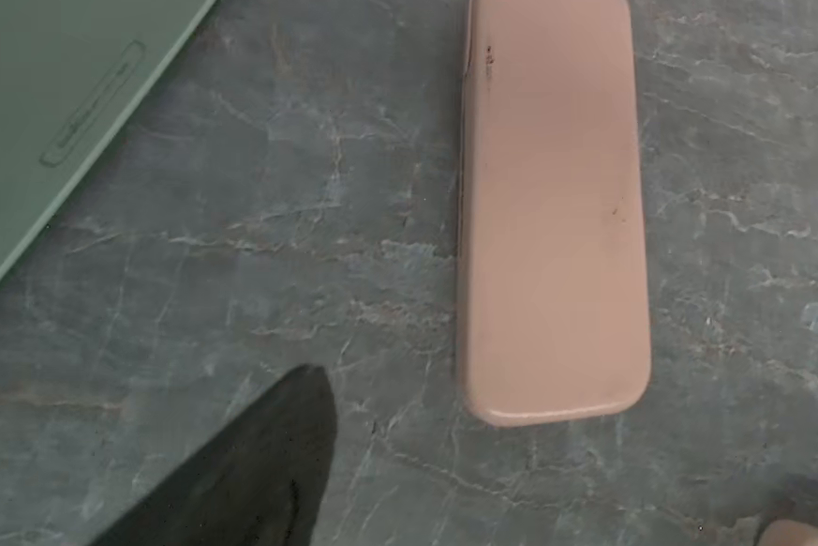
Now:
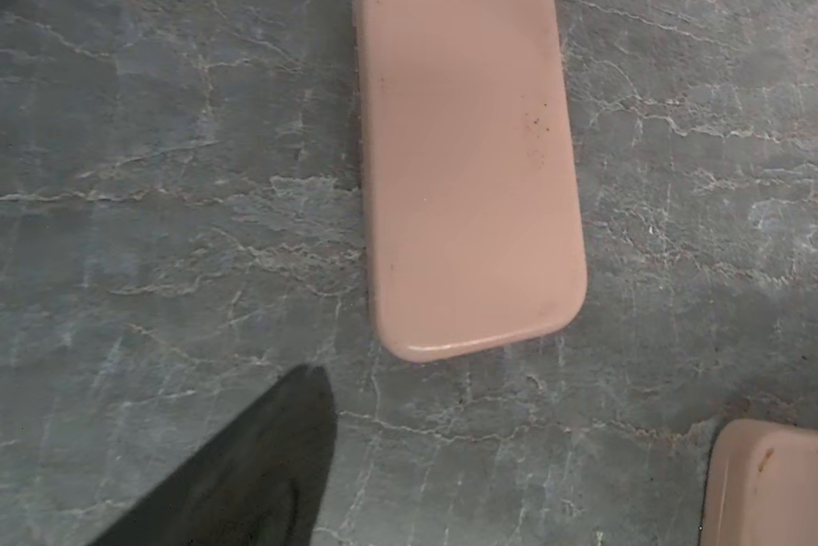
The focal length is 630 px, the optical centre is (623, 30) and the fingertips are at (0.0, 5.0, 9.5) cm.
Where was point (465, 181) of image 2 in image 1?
[548, 261]
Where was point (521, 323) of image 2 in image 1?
[590, 400]
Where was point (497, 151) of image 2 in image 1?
[577, 233]
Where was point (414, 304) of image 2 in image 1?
[497, 369]
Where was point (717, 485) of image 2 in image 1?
out of view
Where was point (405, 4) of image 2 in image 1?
[508, 94]
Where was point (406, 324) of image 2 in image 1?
[489, 387]
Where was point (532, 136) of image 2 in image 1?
[610, 224]
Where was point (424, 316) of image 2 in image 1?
[505, 382]
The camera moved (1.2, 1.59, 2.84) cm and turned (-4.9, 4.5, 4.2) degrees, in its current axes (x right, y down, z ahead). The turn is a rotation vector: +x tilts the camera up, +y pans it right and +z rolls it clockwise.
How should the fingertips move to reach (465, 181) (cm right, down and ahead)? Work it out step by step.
Same point in image 1: (548, 261)
Lens distortion: small
With the camera's turn undone = (548, 261) rotated by (4.9, -4.5, -4.2) degrees = (515, 210)
Parallax in x = 515 - 465 = 50 px
Pixels from centre = 515 - 623 = -108 px
Depth = (focal length * move right - pixels from centre * move ahead) / parallax = (630 * 1.2 - (-108) * 2.84) / 50 = (756 - (-306.72)) / 50 = 1062.72 / 50 = 21.3 cm
Right of the camera: about -5.3 cm
Down from the camera: about 4.7 cm
From the fingertips = (right, down, depth) - fingertips = (-5.3, 4.7, 21.3) - (0.0, 5.0, 9.5) = (-5.3, -0.3, 11.8) cm
Between the fingers? no
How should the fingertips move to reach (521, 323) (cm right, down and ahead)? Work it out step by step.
Same point in image 1: (590, 400)
Lens distortion: small
With the camera's turn undone = (590, 400) rotated by (4.9, -4.5, -4.2) degrees = (567, 336)
Parallax in x = 567 - 521 = 46 px
Pixels from centre = 567 - 623 = -56 px
Depth = (focal length * move right - pixels from centre * move ahead) / parallax = (630 * 1.2 - (-56) * 2.84) / 46 = (756 - (-159.04)) / 46 = 915.04 / 46 = 19.9 cm
Right of the camera: about -3.2 cm
Down from the camera: about 8.6 cm
From the fingertips = (right, down, depth) - fingertips = (-3.2, 8.6, 19.9) - (0.0, 5.0, 9.5) = (-3.2, 3.6, 10.4) cm
Between the fingers? no
